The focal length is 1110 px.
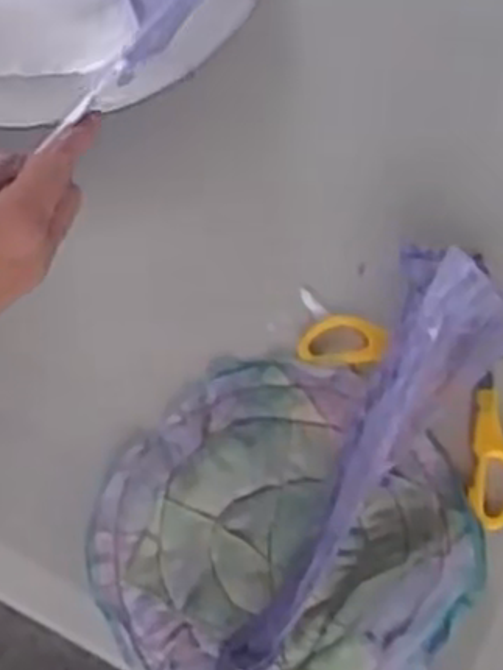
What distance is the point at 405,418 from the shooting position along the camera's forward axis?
47.9cm

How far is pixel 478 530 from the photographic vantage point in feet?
1.63

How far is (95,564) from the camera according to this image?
485 millimetres

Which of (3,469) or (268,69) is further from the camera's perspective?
(268,69)

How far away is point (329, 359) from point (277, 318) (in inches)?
1.24

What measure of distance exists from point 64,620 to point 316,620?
0.366 feet

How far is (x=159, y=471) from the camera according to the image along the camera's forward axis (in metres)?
0.50

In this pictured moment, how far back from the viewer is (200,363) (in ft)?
1.71

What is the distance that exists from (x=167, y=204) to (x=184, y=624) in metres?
0.20

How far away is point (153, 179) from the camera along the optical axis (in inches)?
21.78

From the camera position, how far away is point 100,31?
502 mm

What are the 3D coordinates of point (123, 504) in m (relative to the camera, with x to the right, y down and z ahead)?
(-0.057, 0.075, 0.491)

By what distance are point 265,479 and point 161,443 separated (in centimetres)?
5.0

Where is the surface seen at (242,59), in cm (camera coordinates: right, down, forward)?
(-0.5, -14.0, 56.8)

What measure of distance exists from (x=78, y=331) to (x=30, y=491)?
3.23 inches

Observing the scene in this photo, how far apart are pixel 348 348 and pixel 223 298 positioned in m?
0.06

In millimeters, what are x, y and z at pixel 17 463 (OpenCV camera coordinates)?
(-108, 59, 503)

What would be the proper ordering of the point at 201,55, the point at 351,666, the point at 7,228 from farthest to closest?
the point at 201,55, the point at 351,666, the point at 7,228

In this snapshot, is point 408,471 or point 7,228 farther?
point 408,471

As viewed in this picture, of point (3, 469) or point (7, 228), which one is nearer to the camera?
point (7, 228)

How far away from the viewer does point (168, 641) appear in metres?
0.48

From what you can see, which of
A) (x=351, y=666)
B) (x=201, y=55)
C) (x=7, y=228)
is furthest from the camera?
(x=201, y=55)

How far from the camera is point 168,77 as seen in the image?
0.52m
